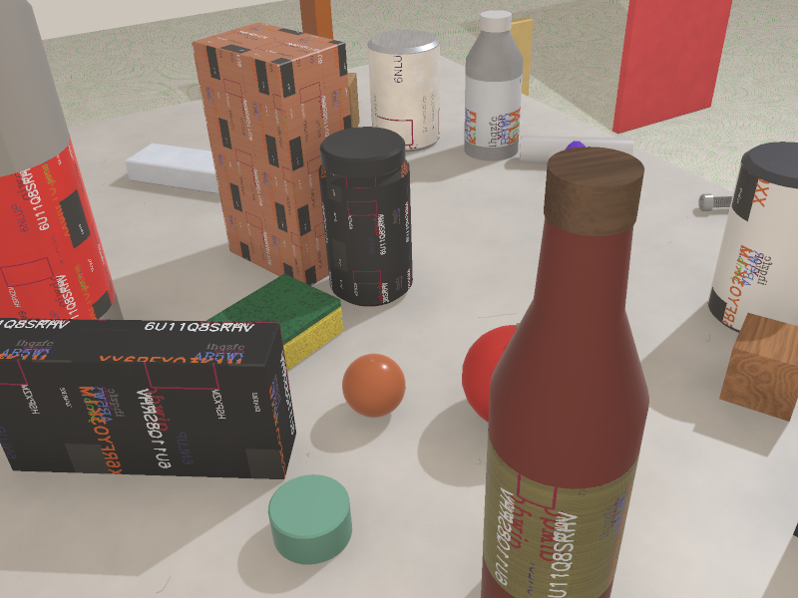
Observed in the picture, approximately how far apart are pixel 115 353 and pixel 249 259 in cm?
24.5

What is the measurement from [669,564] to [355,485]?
172 millimetres

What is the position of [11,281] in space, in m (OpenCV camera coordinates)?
(-0.236, -0.011, 0.467)

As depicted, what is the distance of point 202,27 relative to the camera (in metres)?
4.528

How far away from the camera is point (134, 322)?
1.412 feet

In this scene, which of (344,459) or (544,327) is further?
(344,459)

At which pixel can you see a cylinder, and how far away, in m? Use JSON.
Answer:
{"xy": [310, 519], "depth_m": 0.392}

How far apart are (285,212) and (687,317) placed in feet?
1.006

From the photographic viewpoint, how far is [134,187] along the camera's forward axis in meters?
0.771

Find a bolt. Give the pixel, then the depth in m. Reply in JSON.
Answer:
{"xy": [713, 201], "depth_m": 0.685}

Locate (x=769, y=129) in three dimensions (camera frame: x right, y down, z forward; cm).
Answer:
(145.5, -66.8, 301.9)

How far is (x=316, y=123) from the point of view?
1.812 ft

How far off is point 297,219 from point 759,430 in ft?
1.123

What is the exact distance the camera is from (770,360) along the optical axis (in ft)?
1.497

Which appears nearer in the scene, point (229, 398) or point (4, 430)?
point (229, 398)

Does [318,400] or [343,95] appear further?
[343,95]

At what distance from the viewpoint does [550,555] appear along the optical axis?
0.307 meters

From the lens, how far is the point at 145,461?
44.4 centimetres

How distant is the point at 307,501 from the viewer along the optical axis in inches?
15.82
